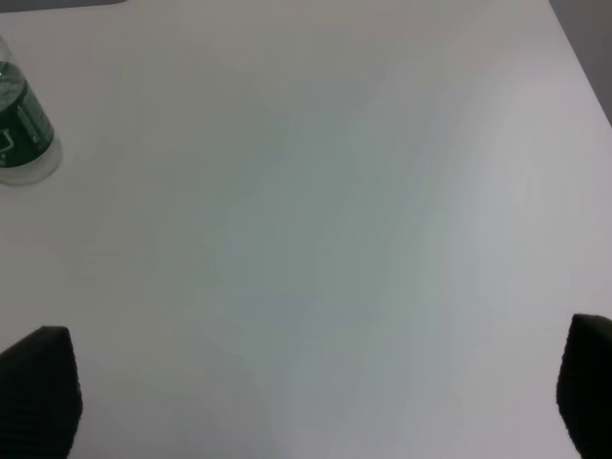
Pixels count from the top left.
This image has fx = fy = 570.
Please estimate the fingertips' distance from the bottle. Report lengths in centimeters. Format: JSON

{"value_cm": 31.4}

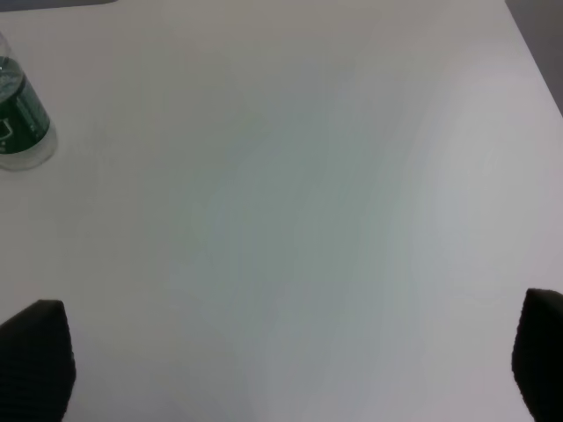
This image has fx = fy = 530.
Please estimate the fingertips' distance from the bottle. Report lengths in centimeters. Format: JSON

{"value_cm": 31.3}

